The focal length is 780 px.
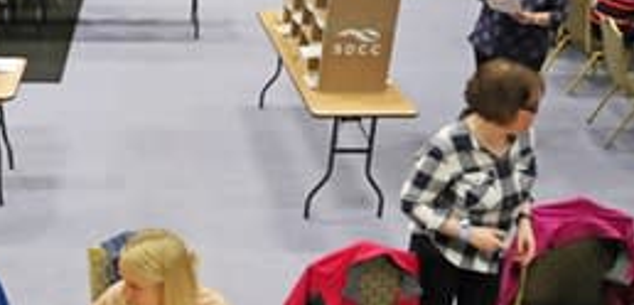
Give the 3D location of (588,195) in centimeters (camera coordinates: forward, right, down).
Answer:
(539, 167, 26)

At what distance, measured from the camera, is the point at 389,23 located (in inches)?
179

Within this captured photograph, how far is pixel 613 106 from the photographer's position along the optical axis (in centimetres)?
676

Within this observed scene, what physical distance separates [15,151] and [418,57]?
382 centimetres

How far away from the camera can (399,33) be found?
311 inches

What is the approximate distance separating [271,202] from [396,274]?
2.06 metres

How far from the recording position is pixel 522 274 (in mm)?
3164

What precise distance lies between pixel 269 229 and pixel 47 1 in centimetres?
479

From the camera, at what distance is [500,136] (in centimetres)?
277

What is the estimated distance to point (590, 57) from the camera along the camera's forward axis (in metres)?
6.63

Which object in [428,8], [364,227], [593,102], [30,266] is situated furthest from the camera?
[428,8]

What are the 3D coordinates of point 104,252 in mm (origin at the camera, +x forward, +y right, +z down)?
(2601, -728, 343)

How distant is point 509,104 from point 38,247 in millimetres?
2725

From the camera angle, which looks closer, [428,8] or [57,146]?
[57,146]

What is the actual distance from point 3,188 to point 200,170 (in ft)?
4.19

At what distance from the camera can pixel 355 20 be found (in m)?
4.48

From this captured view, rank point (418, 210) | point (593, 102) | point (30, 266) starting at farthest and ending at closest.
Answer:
1. point (593, 102)
2. point (30, 266)
3. point (418, 210)

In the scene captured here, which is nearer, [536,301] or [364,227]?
[536,301]

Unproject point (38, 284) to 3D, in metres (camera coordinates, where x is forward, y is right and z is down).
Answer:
(3.89, -1.45, 0.69)

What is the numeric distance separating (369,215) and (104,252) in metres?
2.48

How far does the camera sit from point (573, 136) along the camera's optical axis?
619cm

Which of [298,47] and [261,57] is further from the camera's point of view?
[261,57]

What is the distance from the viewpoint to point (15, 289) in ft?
12.5
